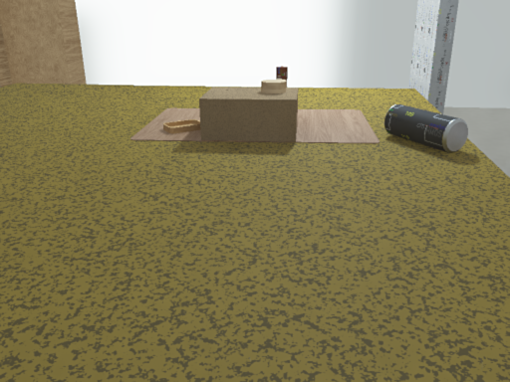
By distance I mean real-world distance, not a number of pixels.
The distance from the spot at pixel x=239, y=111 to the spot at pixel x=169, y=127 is 141 millimetres.
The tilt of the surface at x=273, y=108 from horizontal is 90 deg.
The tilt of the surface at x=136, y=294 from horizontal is 0 deg.
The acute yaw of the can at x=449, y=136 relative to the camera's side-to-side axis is 62 deg.
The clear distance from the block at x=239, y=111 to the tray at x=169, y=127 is 11 millimetres.
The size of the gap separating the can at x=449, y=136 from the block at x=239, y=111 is 148 millimetres.
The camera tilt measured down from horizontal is 21 deg.
